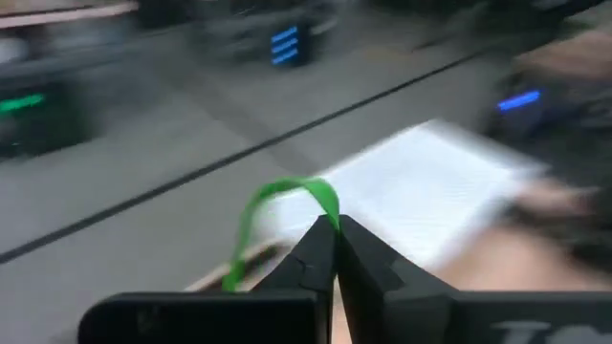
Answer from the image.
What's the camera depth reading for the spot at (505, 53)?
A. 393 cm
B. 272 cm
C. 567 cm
A. 393 cm
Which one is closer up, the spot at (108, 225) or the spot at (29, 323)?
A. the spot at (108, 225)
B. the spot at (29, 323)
B. the spot at (29, 323)
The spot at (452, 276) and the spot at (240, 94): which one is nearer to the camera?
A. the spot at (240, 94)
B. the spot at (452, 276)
B. the spot at (452, 276)
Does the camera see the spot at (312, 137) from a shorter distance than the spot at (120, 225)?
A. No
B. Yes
A. No
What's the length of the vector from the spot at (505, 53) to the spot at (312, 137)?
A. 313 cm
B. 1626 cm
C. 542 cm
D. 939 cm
A. 313 cm
